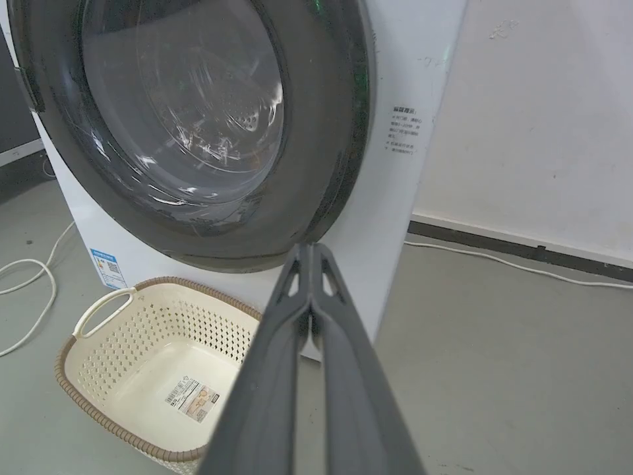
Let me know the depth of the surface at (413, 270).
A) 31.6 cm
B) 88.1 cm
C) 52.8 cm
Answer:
B) 88.1 cm
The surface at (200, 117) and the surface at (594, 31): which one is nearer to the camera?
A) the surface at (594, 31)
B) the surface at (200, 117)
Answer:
B) the surface at (200, 117)
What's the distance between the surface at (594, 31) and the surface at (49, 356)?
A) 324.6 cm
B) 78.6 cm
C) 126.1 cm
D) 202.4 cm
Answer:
C) 126.1 cm
